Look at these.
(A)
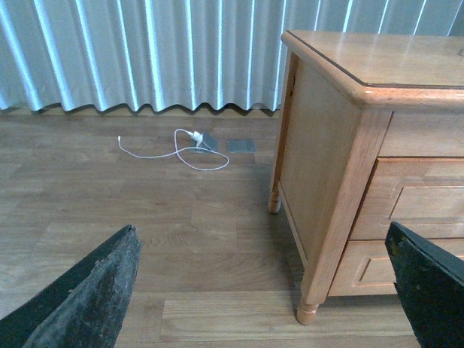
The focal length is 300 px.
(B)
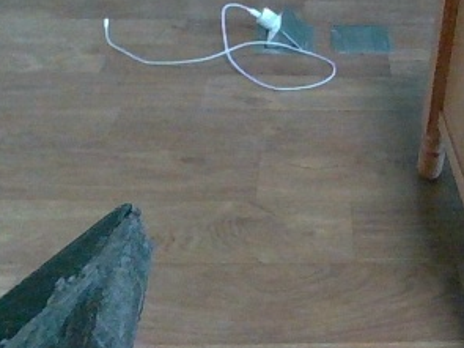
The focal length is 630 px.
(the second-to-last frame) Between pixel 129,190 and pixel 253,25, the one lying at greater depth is pixel 253,25.
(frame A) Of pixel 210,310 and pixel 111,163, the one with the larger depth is pixel 111,163.
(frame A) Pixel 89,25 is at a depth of 1.305 metres.
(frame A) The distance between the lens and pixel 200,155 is 1.225 metres.
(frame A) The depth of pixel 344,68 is 0.378 metres.
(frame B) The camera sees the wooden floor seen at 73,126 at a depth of 1.072 metres.
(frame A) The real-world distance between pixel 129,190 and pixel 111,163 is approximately 0.199 metres.
